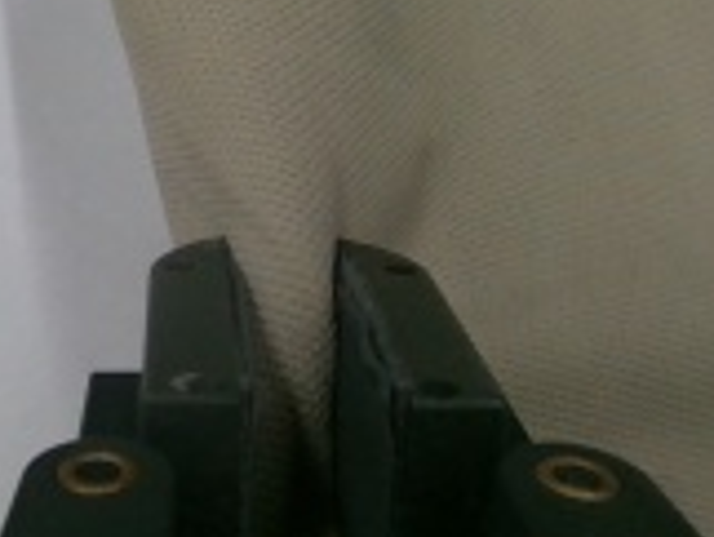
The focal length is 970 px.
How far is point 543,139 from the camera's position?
5.30 inches

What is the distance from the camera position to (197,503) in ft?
0.233

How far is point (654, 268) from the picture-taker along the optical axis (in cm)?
12.4

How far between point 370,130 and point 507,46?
0.127 feet

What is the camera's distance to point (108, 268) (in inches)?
5.39

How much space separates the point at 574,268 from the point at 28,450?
0.242 feet

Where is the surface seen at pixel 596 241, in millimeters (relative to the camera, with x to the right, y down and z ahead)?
(29, -3, 126)

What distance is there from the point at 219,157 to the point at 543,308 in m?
0.045

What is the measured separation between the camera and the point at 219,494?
0.071 m

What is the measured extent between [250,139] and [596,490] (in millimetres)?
49

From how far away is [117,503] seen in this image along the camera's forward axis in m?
0.061

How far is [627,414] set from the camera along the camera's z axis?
116mm

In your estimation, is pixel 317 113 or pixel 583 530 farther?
pixel 317 113

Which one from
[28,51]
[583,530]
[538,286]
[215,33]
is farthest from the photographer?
[28,51]

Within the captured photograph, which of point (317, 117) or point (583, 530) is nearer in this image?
point (583, 530)

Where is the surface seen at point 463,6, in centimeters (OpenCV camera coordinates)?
(1.5, -3.8, 14.5)

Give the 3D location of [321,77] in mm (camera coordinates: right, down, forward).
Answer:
(-4, -21, 105)

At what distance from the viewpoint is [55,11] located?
153mm

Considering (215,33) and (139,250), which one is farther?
(139,250)

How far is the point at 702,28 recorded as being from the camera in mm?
151

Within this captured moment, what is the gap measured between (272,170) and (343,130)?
1.3cm

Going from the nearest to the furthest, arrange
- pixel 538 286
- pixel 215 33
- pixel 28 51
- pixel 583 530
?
pixel 583 530 → pixel 215 33 → pixel 538 286 → pixel 28 51

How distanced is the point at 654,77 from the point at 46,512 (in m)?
0.113
